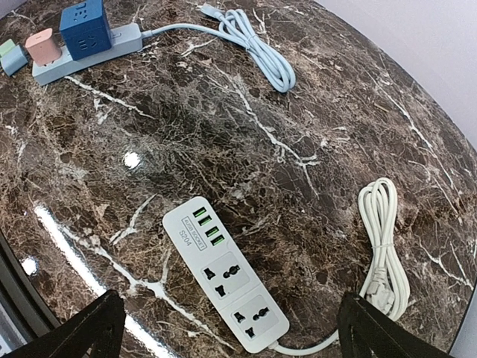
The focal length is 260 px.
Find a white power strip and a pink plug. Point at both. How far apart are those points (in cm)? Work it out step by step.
White power strip: at (227, 279), depth ≈ 22.0 cm
Pink plug: at (42, 46), depth ≈ 24.7 cm
Gap in the image plane ≈ 37.0 cm
Depth gap = 24.7 - 22.0 = 2.7 cm
Straight-line distance = √(gap in the image plane² + depth gap²) = √(37.0² + 2.7²) = 37.1 cm
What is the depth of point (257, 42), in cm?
31.6
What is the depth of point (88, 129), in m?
0.28
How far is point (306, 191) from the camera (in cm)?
29.3
